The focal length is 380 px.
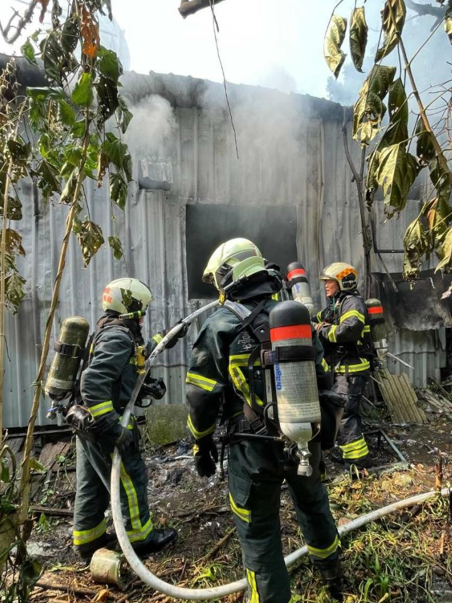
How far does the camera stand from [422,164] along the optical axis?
1791mm

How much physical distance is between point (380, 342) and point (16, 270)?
4.66 meters

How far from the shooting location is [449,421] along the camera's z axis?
555cm

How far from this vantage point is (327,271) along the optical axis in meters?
4.76

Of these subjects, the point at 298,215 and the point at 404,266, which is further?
the point at 298,215

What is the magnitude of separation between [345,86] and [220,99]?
35.2 m

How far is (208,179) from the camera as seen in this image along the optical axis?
5.54 meters

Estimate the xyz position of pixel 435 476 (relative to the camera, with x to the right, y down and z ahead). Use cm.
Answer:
(211, 177, 368)

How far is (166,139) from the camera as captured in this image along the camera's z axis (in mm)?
5360

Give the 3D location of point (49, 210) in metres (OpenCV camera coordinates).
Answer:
(-2.27, -1.14, 5.08)

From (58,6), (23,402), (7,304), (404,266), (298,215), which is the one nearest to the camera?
(58,6)

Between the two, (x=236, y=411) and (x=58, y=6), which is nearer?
(x=58, y=6)

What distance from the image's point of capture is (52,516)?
11.2ft

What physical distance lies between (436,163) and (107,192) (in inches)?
172

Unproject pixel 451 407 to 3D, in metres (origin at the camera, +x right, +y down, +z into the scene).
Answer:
(3.57, 1.69, 5.88)

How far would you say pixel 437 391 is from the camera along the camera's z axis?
21.0ft

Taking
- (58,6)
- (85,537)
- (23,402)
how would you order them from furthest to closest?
(23,402)
(85,537)
(58,6)

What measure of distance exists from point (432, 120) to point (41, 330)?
29.7ft

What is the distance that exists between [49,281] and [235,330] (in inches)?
143

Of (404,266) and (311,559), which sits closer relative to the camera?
(404,266)

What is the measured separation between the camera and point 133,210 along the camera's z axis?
17.3 feet

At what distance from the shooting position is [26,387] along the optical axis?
483 centimetres

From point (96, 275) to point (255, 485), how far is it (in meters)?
3.80
